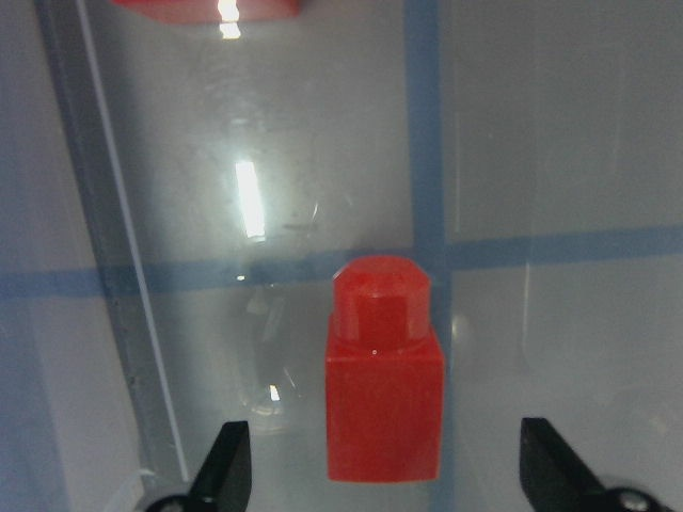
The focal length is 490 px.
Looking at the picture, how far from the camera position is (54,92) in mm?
143

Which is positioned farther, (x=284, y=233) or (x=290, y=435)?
(x=290, y=435)

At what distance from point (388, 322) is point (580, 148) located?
0.261 ft

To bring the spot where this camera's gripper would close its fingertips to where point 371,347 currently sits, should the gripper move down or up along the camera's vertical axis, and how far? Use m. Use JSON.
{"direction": "up", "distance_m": 0.034}

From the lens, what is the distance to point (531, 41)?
140 mm

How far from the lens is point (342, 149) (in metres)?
0.15

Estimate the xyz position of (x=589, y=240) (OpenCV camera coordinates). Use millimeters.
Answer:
(78, -6, 157)

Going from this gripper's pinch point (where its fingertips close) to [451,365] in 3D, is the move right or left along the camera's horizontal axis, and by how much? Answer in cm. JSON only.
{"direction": "right", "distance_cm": 2.4}

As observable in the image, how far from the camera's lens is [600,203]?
154mm

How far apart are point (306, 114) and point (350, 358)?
0.07m

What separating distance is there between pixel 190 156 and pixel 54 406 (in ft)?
0.31

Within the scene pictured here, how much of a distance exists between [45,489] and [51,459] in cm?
1.2

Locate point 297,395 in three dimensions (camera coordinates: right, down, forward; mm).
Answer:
(-16, 48, 172)

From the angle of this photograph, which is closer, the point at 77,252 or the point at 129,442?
the point at 77,252

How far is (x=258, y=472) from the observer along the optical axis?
0.13 meters

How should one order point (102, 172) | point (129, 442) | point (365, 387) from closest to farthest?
point (365, 387) < point (102, 172) < point (129, 442)

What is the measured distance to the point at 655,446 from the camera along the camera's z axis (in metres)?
0.18

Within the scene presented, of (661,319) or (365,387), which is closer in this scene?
(365,387)

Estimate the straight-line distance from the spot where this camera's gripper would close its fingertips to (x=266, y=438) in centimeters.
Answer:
4.4

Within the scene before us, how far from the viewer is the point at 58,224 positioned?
0.482 ft

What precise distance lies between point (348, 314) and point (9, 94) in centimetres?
10.8

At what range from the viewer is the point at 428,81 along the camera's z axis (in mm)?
143

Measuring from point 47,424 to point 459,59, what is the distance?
175mm

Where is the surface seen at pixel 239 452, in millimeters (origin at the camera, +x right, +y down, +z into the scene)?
(-27, 50, 128)

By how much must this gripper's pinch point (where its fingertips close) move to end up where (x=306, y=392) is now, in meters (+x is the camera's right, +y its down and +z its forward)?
(-0.025, -0.011, 0.012)

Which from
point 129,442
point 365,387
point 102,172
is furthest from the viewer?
point 129,442

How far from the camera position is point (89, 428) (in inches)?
6.58
